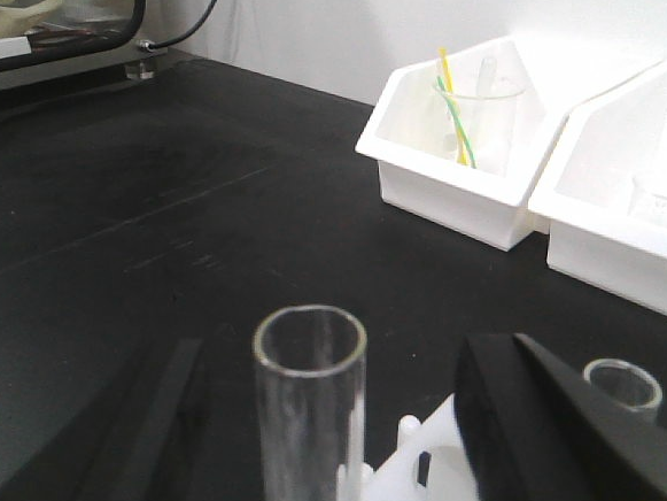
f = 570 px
1. Can you tell how far point (137, 130) is from the camera (centimetres)? Tell me briefly.
Approximately 77.4 centimetres.
2. Can you tell how far point (261, 468) is from the camera (centimetres)? Tell me briefly.
Approximately 31.1 centimetres.
3. Can you tell how far point (654, 454) is from the camera (centimetres)? Tell me briefly.
Approximately 7.0 centimetres.
4. Can you tell how far point (479, 393) is from the camera (centimetres)? Tell me briefly.
Approximately 9.7 centimetres.
5. Can you tell how far point (93, 169) is from the camera (centimetres)? Tell me briefly.
Approximately 65.4 centimetres.
6. Can you tell how far point (501, 444) is from the camera (centimetres)? Tell me briefly.
Approximately 8.4 centimetres.
7. I need the actual distance from point (137, 130) to point (501, 444), not the on-screen one. (in centimetres) Tell me briefly.
roughly 77.3 centimetres
